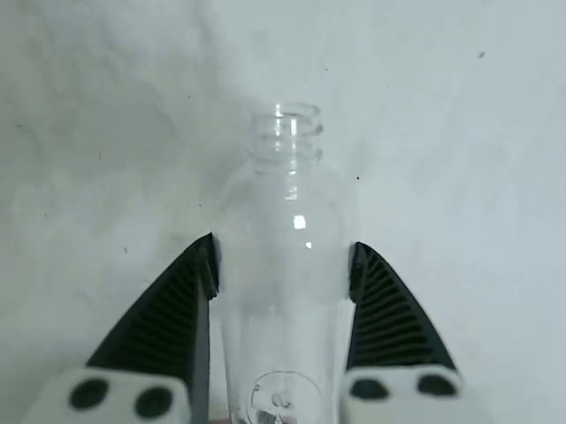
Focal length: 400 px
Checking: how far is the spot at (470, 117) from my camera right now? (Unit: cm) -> 15.5
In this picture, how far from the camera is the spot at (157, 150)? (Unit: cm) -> 16.3
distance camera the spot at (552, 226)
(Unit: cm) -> 16.9
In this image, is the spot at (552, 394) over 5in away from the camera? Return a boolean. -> true
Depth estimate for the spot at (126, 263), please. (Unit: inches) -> 7.1
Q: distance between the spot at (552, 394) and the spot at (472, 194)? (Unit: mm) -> 117
